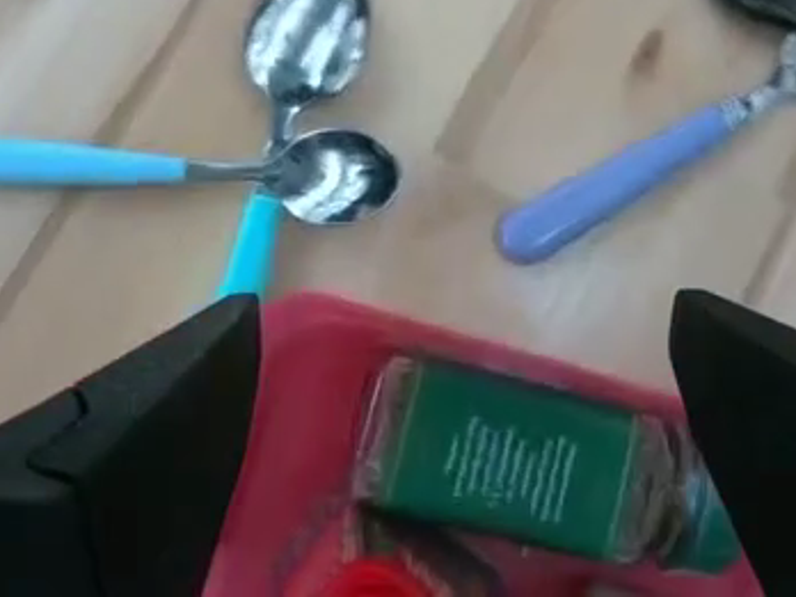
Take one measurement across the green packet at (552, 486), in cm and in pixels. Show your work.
Real span ≈ 4.0 cm
Endpoints: (539, 546), (574, 395)
Span in pixels = sqrt((574 - 539)^2 + (546 - 395)^2) = 155 px
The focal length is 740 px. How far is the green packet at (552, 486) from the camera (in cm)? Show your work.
Distance = focal length * real span / span in pixels = 740 * 4.0 / 155 = 19.1 cm
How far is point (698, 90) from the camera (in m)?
0.255
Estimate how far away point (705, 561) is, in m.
0.198
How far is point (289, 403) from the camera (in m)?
0.222
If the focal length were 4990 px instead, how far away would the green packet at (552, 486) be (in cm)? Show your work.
Distance = focal length * real span / span in pixels = 4990 * 4.0 / 155 = 128.8 cm
